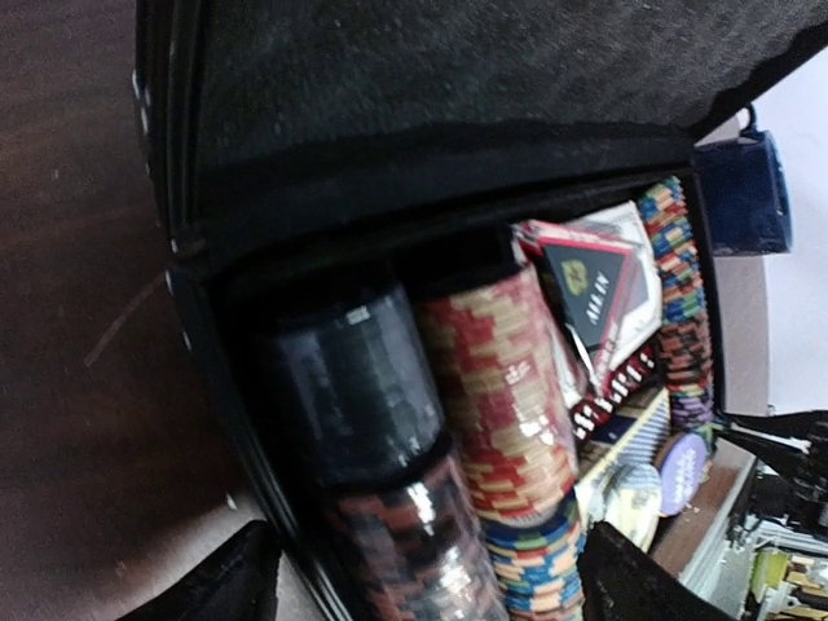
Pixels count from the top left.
Q: Which way is the dark blue cup located at (744, 194), left or right of the gripper jaws? Answer in a sentence.
A: The lateral correction needed for the dark blue cup located at (744, 194) is to the right.
Q: how far in front of the tool tip is the dark blue cup located at (744, 194), along the approach
Answer in a sentence.
A: The along-axis distance from the fingertips to the dark blue cup located at (744, 194) works out to 17.2 cm.
